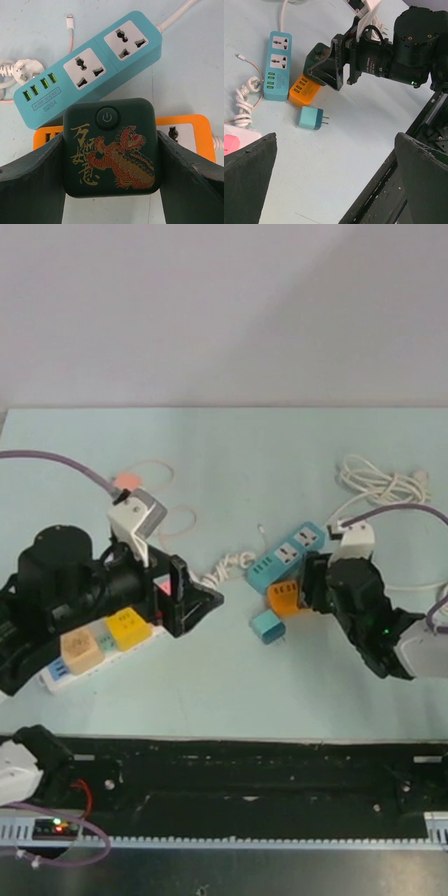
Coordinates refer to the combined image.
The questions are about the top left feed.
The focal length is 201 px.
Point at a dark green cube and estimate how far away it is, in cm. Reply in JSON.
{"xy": [109, 161], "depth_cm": 10.9}
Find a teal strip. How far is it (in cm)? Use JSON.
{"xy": [96, 70], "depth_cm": 19.5}
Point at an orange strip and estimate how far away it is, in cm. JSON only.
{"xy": [190, 133], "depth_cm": 16.5}
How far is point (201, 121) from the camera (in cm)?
16.7
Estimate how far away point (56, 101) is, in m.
0.19
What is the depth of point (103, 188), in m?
0.11
